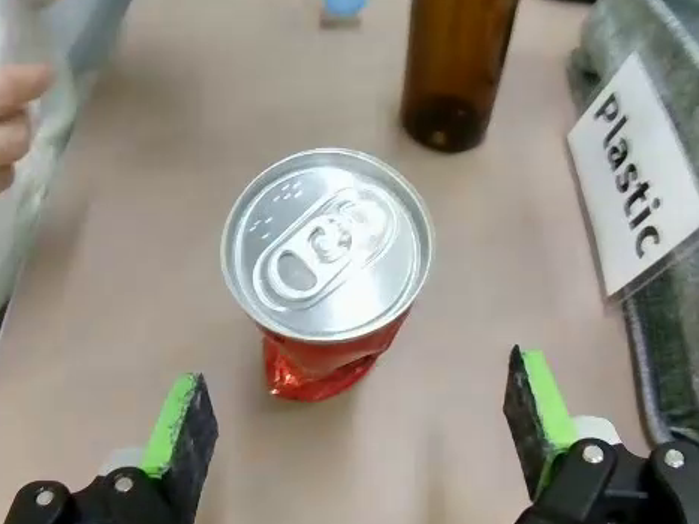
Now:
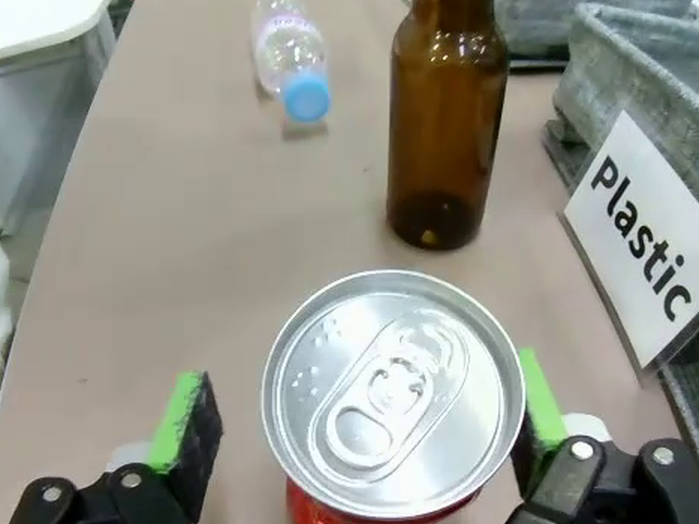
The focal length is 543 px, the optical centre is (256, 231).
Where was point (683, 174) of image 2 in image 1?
[677, 123]
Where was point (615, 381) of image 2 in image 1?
[583, 304]
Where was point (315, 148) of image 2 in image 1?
[346, 40]
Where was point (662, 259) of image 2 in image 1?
[642, 199]
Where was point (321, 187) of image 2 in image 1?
[345, 76]
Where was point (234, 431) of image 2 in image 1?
[231, 282]
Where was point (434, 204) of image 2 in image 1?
[446, 108]
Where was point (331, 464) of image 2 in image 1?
[267, 294]
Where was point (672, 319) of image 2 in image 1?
[641, 256]
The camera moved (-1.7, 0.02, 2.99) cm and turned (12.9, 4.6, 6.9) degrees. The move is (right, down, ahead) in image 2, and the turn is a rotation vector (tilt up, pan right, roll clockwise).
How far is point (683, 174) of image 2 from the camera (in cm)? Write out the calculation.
Same point in image 1: (677, 123)
Lens distortion: too large to triangulate
Estimated depth ~ 18.7 cm
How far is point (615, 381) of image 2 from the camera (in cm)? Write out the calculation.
Same point in image 1: (583, 304)
Lens distortion: too large to triangulate
Estimated depth ~ 20.6 cm
